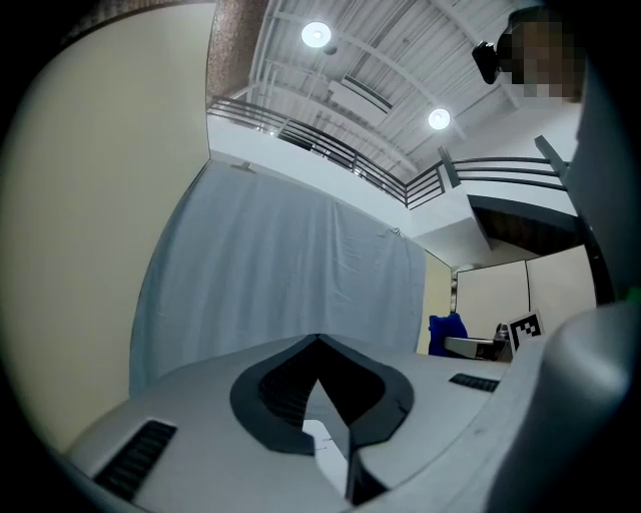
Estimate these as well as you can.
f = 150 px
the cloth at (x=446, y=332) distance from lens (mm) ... 231
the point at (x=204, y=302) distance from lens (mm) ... 499
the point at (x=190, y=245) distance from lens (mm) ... 534
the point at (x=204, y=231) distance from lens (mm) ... 576
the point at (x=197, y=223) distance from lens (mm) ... 570
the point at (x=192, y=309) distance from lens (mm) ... 469
